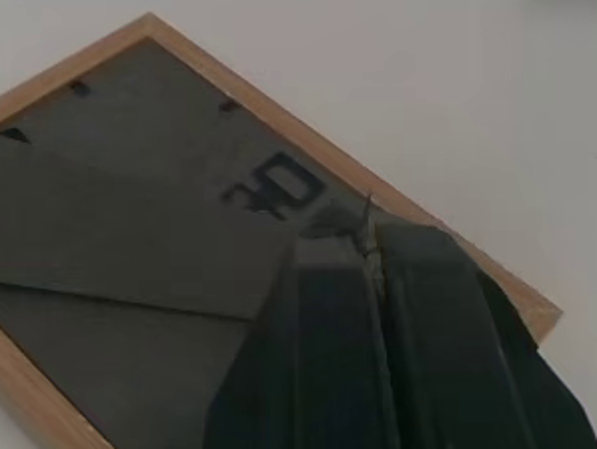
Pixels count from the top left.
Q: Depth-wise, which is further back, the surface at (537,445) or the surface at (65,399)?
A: the surface at (65,399)
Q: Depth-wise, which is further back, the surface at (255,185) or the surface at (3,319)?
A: the surface at (255,185)
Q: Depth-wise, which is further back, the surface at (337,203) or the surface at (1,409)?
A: the surface at (337,203)
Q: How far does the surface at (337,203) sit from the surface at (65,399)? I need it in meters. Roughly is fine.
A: around 0.09 m
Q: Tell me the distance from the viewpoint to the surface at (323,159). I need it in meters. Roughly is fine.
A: around 0.22 m
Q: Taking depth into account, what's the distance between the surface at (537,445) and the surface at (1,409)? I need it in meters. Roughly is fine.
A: around 0.15 m
